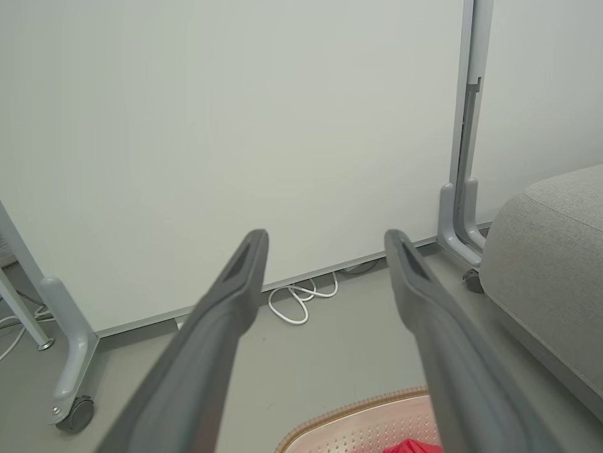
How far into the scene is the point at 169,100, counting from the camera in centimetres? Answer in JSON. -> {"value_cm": 57.6}
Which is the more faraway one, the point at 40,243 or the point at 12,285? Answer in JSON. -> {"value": "point at 12,285"}
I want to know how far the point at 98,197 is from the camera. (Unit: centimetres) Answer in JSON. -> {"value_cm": 62.6}
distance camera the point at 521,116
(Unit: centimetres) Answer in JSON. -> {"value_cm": 74.8}
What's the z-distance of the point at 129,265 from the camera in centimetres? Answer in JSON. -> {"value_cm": 70.2}
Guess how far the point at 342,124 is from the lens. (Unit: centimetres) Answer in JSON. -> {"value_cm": 66.1}
